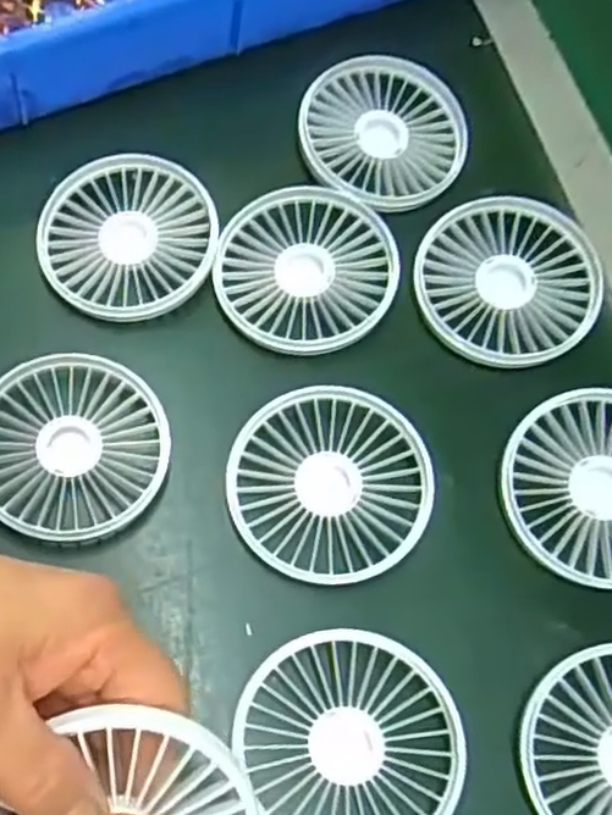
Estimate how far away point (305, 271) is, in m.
0.411
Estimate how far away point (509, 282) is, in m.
0.412
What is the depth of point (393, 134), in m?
0.440
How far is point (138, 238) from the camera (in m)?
0.416
